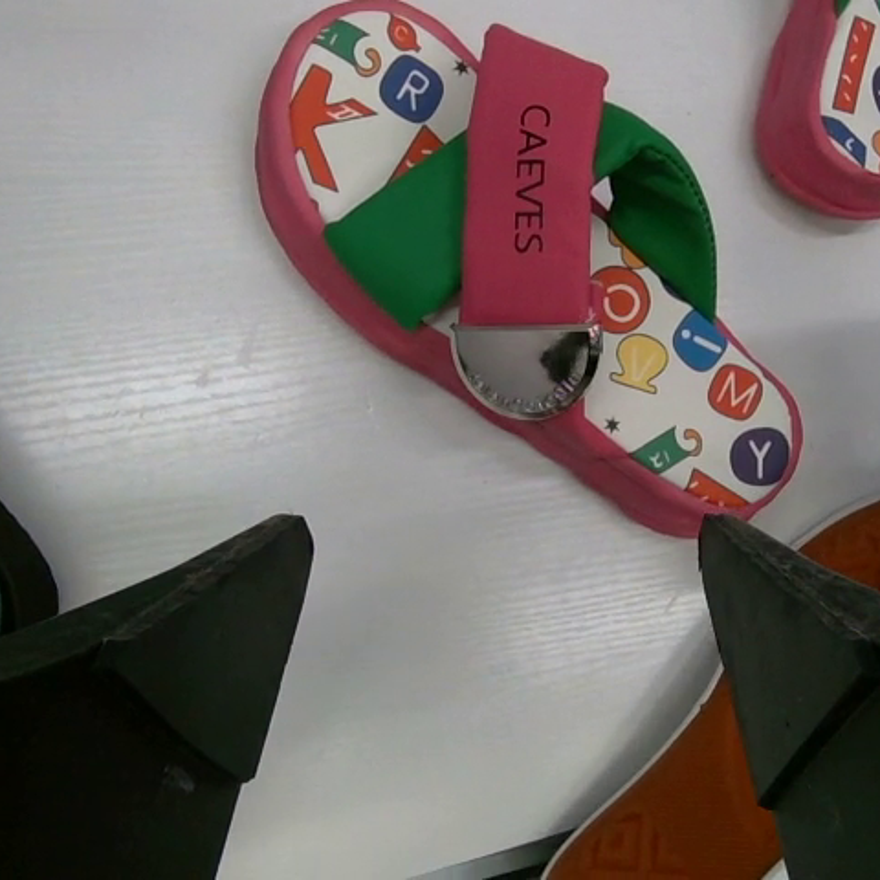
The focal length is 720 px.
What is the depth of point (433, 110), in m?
0.262
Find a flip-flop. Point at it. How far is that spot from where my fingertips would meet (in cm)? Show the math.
Where the fingertips would meet: pixel (503, 528), depth ~ 14.9 cm
Flip-flop: pixel (393, 206), depth ~ 24.1 cm
Forward = object depth - fingertip depth = 24.1 - 14.9 = 9.2 cm
Right of the fingertips ~ -4.1 cm
Down from the fingertips ~ -9.9 cm
Total distance = sqrt(forward**2 + right**2 + down**2) = sqrt(9.2**2 + (-4.1)**2 + (-9.9)**2) = 14.1 cm
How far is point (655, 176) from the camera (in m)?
0.244
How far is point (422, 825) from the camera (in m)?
0.285
